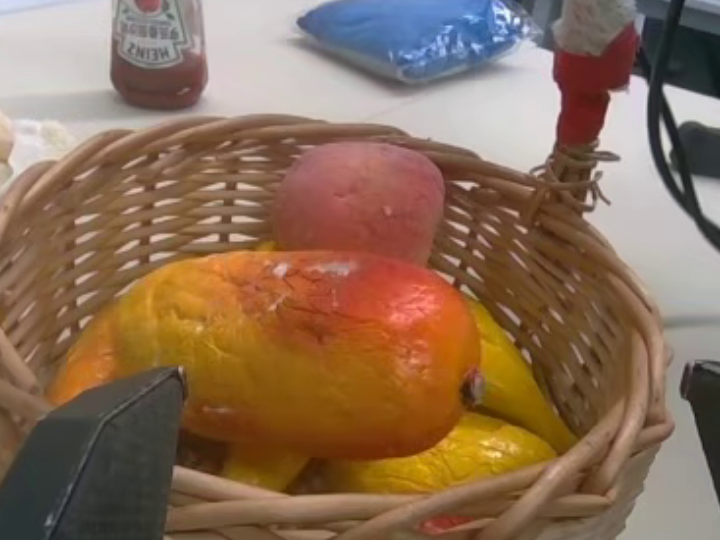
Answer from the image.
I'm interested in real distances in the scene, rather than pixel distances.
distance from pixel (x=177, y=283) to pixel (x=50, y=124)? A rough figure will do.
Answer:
About 12 inches
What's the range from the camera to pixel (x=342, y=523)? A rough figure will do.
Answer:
About 5 inches
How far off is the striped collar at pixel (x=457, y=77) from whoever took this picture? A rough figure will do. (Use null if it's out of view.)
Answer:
null
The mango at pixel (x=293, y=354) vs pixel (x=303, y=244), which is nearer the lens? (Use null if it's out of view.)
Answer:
The mango at pixel (x=293, y=354)
